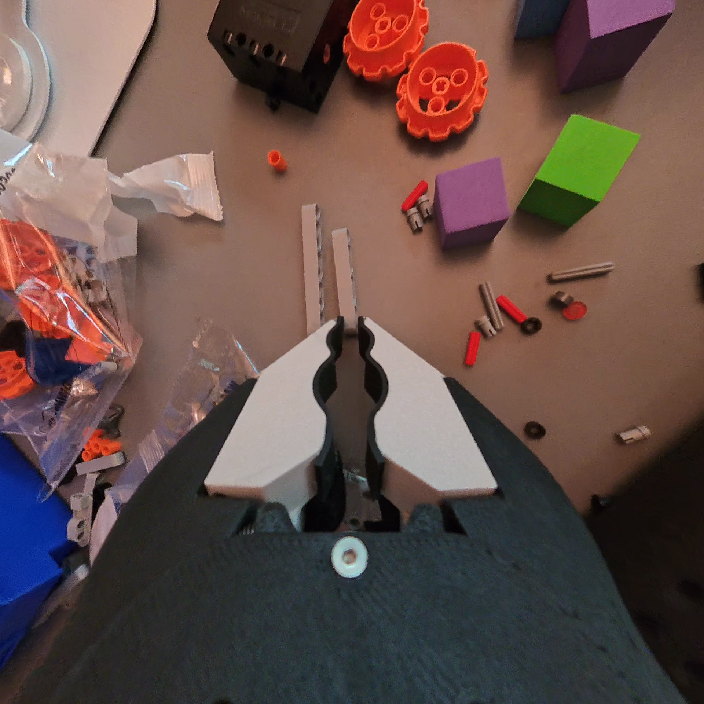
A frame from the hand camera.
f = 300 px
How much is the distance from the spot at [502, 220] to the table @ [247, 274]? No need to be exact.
13 centimeters
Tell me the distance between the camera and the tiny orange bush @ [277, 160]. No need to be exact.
16 centimeters
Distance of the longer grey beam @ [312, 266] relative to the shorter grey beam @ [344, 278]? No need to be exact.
2 centimeters
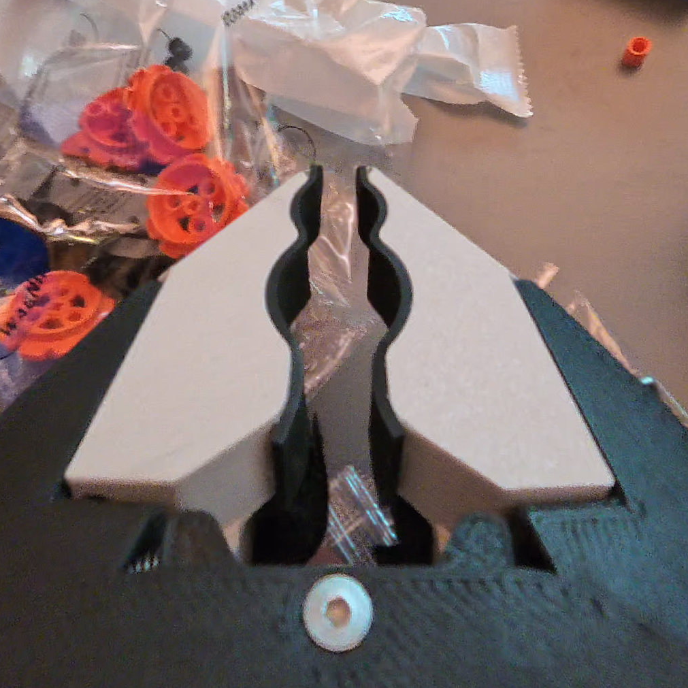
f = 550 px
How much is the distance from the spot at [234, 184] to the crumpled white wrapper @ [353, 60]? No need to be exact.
6 centimeters
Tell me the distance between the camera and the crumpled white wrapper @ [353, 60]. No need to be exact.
16 centimeters
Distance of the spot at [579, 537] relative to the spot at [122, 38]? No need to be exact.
22 centimeters
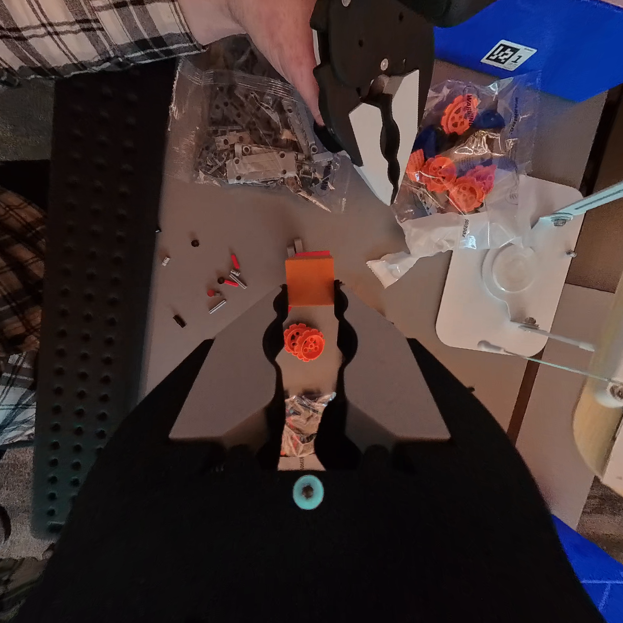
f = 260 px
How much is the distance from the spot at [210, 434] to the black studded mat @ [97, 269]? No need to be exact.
29 centimeters
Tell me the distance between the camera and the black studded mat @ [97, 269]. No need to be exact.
27 centimeters
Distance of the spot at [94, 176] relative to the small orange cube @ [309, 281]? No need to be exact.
27 centimeters
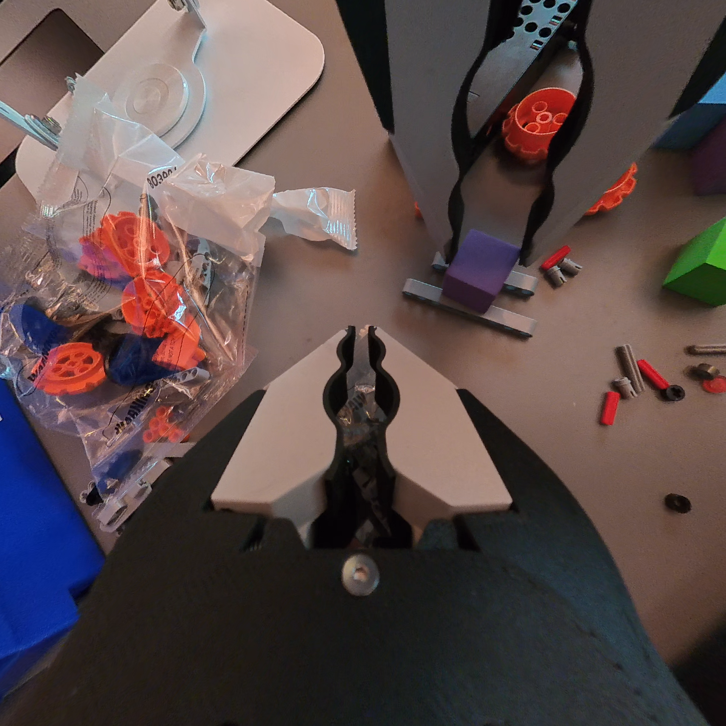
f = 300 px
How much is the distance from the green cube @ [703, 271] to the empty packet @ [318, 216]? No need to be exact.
19 centimeters
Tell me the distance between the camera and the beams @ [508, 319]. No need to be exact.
16 centimeters
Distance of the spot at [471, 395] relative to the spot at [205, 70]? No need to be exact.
30 centimeters
